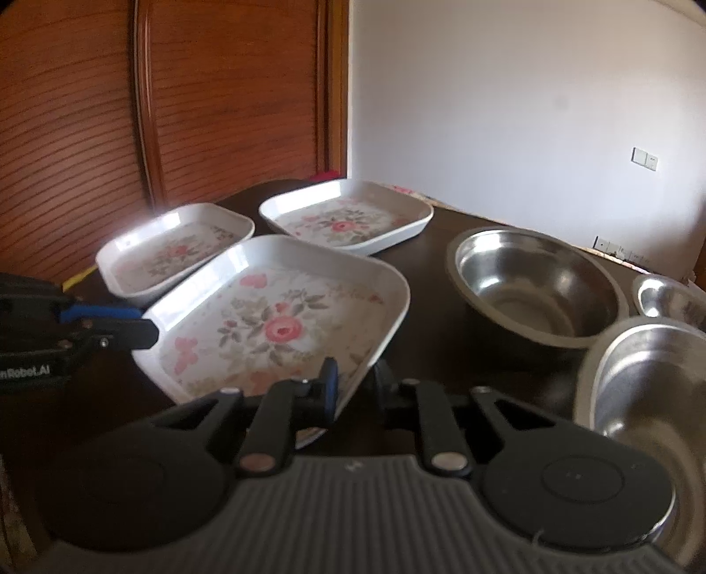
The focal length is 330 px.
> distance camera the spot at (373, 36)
158 cm
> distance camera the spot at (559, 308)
21 cm
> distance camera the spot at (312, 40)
88 cm
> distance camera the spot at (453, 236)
30 cm
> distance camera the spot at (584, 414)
9 cm
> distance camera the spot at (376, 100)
184 cm
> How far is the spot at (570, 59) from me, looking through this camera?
109 cm
